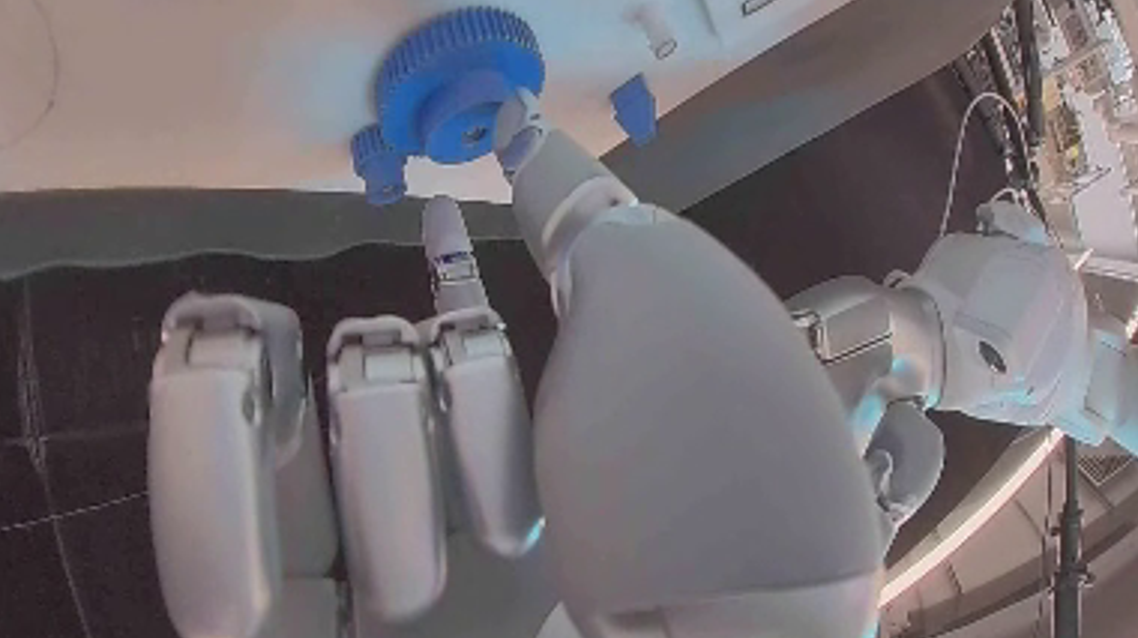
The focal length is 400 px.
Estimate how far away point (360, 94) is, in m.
0.12
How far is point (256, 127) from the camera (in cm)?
10.6
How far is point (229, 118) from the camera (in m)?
0.10
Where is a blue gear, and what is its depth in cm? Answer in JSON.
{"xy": [441, 88], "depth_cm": 11.6}
